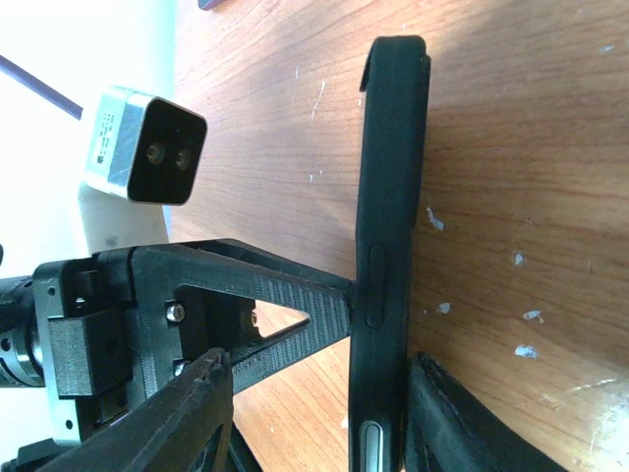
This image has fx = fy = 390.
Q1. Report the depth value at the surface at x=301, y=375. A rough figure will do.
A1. roughly 23 centimeters

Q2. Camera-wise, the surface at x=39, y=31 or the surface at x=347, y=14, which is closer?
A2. the surface at x=347, y=14

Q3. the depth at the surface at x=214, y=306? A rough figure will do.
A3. roughly 17 centimeters

